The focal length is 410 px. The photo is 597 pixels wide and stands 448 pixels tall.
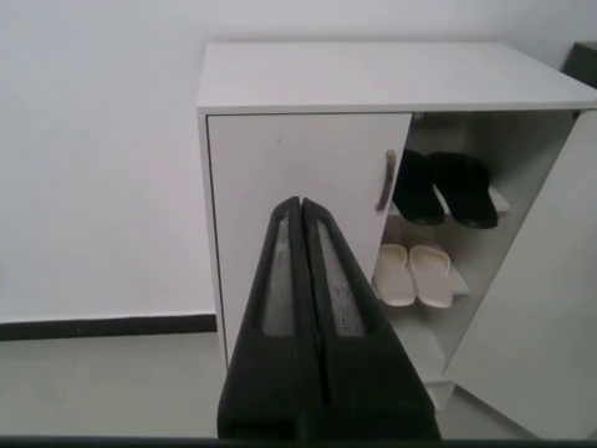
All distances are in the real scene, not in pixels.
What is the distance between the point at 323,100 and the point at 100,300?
0.828 meters

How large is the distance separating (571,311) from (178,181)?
0.743 m

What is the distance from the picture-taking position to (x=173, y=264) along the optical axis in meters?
0.963

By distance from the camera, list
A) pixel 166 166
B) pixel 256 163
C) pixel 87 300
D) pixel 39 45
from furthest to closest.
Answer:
pixel 87 300, pixel 166 166, pixel 39 45, pixel 256 163

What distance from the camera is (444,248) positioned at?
944mm

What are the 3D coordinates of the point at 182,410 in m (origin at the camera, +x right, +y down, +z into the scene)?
(-0.284, 0.453, 0.962)

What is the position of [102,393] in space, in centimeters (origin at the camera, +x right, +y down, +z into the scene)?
(-49.0, 42.5, 97.2)

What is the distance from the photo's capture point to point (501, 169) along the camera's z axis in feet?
2.429

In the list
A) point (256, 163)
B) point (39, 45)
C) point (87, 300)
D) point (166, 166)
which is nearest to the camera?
point (256, 163)

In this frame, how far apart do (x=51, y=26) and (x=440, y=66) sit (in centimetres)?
60.6

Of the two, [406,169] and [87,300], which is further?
[87,300]

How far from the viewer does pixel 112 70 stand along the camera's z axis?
67.7cm

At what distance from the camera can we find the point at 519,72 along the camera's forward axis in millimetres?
604

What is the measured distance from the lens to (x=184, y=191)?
0.840 m

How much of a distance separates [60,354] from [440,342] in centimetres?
97.0

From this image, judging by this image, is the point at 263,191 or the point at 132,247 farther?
the point at 132,247

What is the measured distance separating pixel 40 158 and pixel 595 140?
90.6 cm

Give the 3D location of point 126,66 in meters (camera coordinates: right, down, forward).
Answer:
(-0.296, -0.270, 0.677)

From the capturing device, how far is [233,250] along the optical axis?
0.579m

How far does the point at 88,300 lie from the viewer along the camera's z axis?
3.279ft

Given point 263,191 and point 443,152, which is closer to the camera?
point 263,191

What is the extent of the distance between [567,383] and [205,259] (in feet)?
2.505

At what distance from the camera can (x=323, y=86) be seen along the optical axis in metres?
0.513
